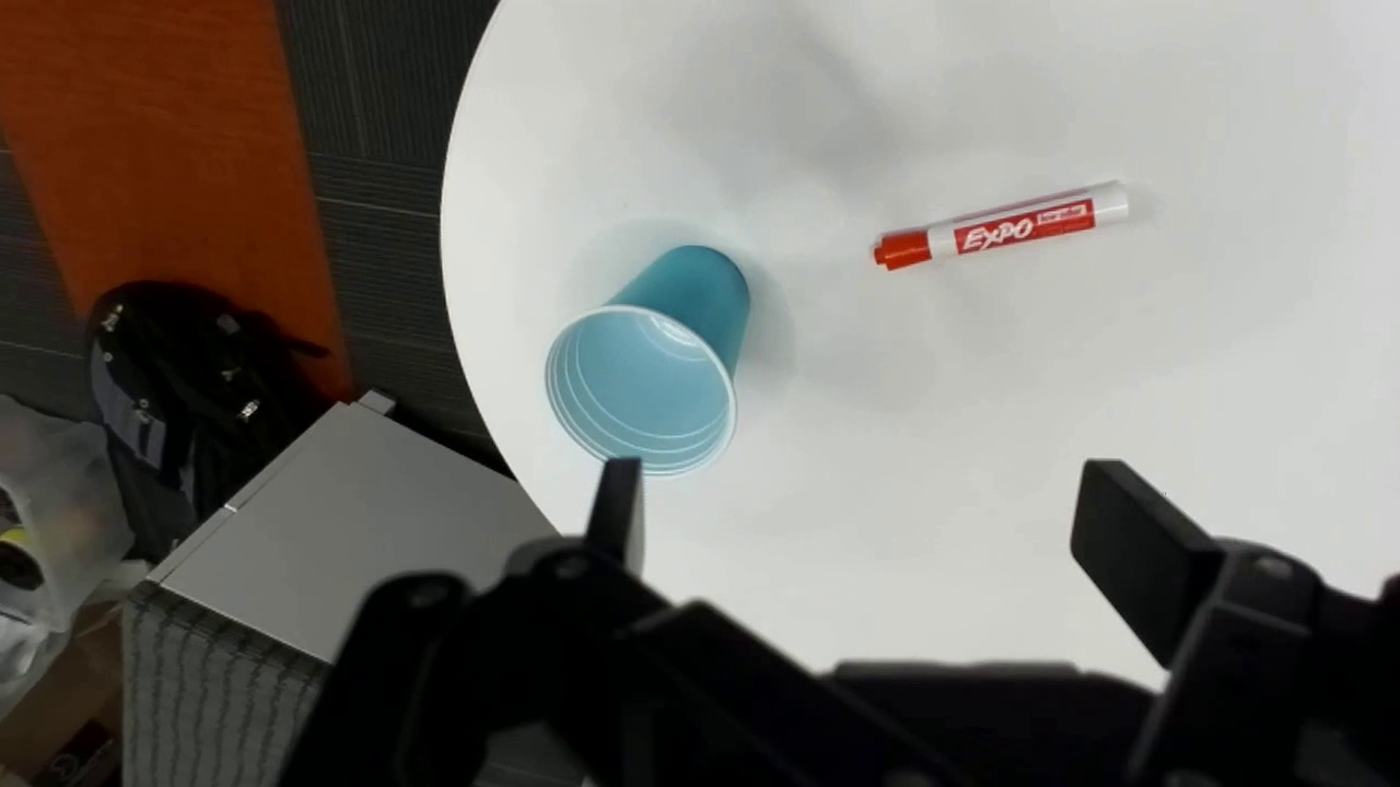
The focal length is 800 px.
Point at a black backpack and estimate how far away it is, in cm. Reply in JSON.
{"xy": [206, 397], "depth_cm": 131.8}
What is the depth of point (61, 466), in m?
1.572
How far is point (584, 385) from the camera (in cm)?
40.7
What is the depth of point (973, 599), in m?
0.545
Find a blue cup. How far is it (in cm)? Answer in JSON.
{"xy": [643, 356], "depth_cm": 45.6}
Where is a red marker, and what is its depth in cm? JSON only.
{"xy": [1072, 211], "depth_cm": 38.5}
